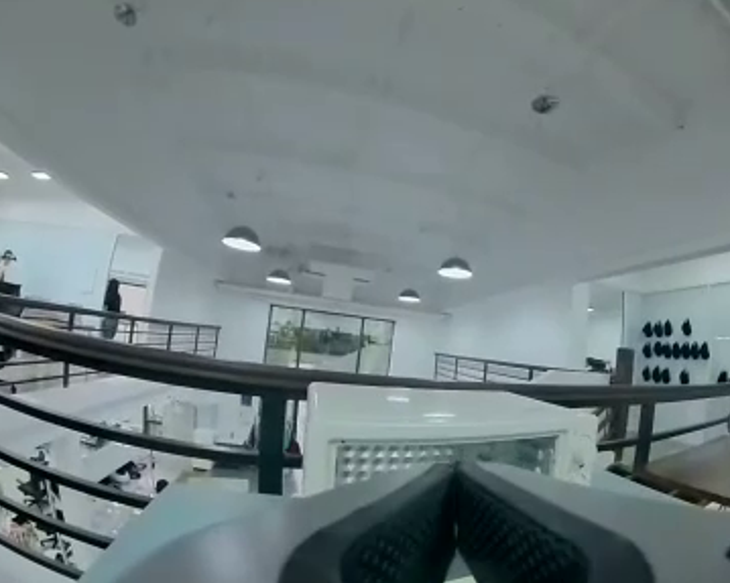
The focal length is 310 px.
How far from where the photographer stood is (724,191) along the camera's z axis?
1.44 metres

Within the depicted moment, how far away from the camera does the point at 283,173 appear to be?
4199mm

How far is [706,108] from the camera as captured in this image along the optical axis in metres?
1.55

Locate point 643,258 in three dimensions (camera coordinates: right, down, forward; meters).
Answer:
(2.717, -0.383, 2.260)

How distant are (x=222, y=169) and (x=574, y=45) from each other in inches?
168.31

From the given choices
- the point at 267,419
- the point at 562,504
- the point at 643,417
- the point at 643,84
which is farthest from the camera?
the point at 643,84

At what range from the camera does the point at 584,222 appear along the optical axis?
3.10 meters

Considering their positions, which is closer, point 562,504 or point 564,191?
point 562,504

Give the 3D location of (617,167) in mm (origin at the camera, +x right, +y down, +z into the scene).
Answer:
(2787, -1523, 2656)

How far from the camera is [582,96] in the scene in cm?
217.8

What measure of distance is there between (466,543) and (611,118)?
12.208 ft

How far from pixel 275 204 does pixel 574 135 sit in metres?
4.20

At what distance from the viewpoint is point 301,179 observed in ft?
14.04

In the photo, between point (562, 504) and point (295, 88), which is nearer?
point (562, 504)

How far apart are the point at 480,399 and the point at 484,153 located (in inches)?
140.48

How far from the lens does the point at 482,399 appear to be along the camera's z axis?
0.49 meters

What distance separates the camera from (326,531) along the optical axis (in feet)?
0.21

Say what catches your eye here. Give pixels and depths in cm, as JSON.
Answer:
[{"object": "oven", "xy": [432, 435], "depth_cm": 31.2}]
